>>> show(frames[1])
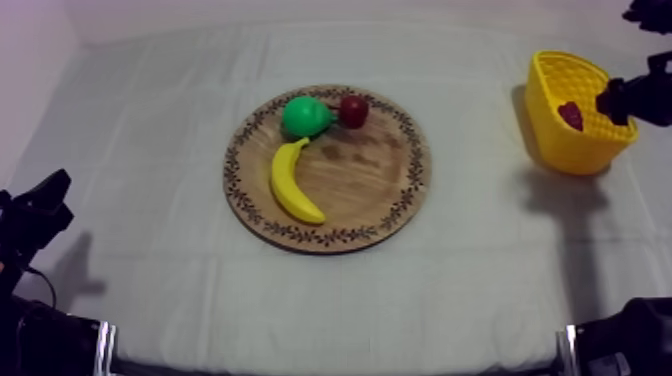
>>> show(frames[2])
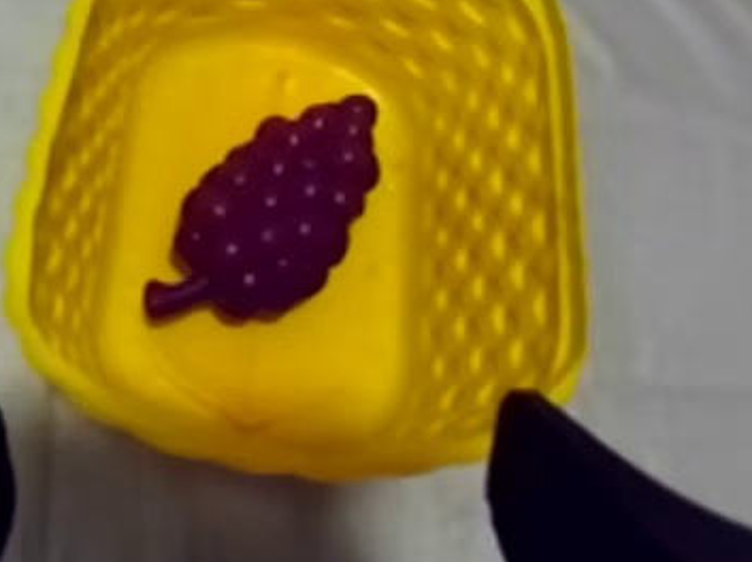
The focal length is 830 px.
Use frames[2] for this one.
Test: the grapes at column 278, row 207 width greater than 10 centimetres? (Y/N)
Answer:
N
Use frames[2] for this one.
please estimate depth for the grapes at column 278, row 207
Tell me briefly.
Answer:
The distance between the lens and the grapes at column 278, row 207 is 31.3 centimetres.
